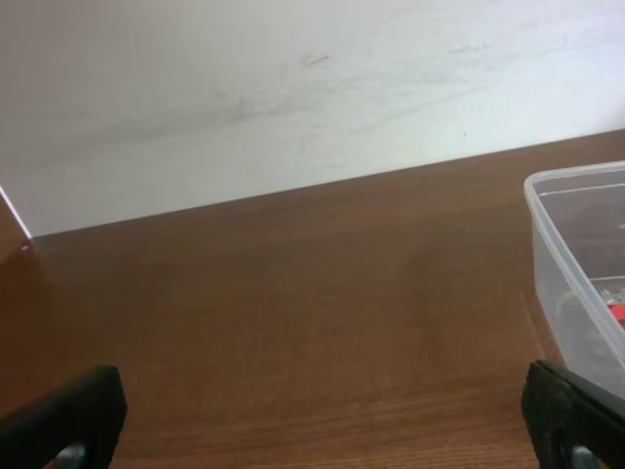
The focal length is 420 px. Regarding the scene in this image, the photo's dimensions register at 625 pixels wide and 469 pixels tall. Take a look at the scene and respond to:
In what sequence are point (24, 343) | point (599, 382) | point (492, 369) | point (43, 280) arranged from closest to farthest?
1. point (599, 382)
2. point (492, 369)
3. point (24, 343)
4. point (43, 280)

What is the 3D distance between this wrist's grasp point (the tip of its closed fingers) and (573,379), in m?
0.051

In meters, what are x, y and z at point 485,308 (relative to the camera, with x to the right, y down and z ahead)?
(0.139, 0.059, 0.335)

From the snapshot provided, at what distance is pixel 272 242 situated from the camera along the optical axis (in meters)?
0.503

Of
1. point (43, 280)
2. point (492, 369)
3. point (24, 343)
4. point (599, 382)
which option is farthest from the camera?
point (43, 280)

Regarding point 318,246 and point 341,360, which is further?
point 318,246

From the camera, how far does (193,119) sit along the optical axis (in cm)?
58.5

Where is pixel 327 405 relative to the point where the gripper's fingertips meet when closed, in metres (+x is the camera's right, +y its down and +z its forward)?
(0.008, 0.084, 0.195)

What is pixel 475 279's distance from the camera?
0.367 m

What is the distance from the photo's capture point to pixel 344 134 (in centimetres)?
58.7

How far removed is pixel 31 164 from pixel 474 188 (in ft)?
2.034

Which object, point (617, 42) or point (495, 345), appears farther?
point (617, 42)

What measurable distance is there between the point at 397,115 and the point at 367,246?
0.219m

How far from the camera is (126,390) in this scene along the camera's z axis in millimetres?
348

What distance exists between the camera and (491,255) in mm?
390

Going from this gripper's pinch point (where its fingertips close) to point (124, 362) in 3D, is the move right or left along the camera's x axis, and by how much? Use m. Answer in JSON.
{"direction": "left", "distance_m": 0.169}

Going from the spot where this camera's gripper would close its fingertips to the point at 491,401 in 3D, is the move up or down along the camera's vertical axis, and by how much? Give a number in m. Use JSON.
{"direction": "down", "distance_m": 0.072}

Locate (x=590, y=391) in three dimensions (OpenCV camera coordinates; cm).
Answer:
(5.0, 2.8, 7.3)

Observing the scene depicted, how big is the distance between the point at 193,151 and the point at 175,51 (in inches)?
5.22

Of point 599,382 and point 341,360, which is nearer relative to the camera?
point 599,382

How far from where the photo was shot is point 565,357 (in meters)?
0.275

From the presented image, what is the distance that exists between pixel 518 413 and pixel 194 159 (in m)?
0.514

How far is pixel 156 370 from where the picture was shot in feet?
1.181

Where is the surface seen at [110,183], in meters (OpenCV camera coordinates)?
(-0.300, -0.076, 0.636)

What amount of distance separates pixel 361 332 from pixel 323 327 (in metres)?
0.034

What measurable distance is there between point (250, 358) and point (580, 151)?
483 millimetres

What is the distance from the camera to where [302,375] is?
319mm
